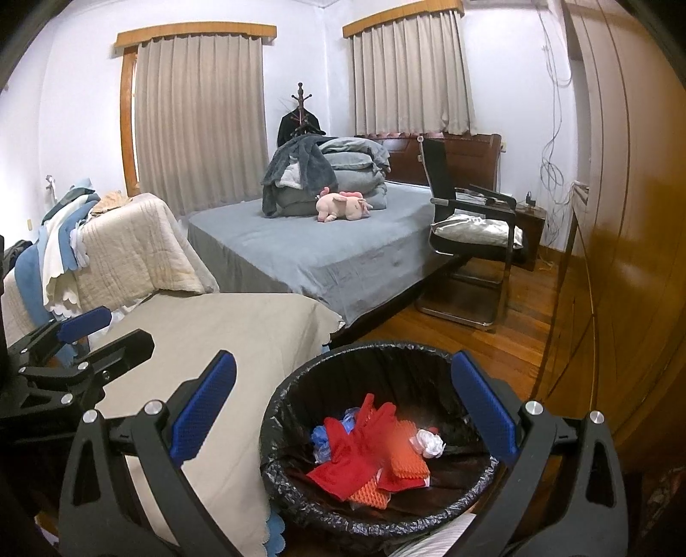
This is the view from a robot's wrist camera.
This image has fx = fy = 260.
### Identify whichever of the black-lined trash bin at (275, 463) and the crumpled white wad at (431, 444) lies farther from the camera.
The crumpled white wad

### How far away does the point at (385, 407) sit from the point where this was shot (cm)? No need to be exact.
41 centimetres

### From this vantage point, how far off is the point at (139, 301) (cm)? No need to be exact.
64 centimetres

